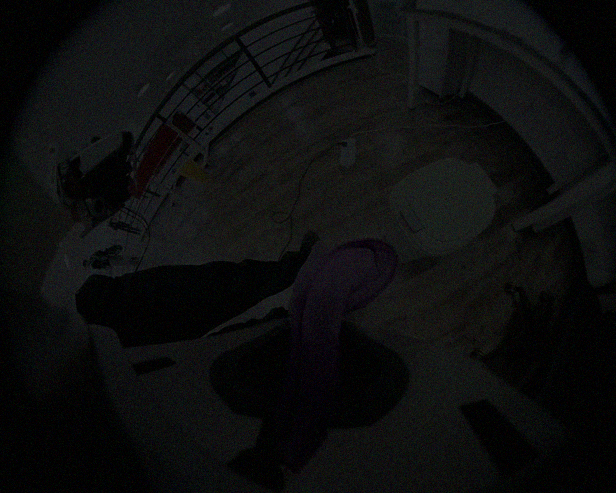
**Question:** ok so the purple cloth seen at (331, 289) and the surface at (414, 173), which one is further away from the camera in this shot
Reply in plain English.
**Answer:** The surface at (414, 173), I'd say.

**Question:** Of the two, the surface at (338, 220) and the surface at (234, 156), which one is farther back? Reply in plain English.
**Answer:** The surface at (234, 156) is farther.

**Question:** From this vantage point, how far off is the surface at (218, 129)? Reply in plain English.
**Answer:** Looks like 62.4 inches.

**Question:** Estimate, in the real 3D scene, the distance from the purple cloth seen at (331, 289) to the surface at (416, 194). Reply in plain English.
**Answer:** My estimate is 13.6 inches.

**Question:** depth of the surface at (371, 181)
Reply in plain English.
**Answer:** Around 29.5 inches.

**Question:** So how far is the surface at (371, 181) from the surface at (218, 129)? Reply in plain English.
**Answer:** Looks like 92.6 inches.

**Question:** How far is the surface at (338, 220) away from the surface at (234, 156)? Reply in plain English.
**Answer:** 56.1 inches

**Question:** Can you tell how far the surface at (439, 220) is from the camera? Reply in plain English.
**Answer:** Its depth is about 10.3 inches.

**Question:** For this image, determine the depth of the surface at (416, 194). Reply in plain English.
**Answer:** Somewhere near 11.4 inches.

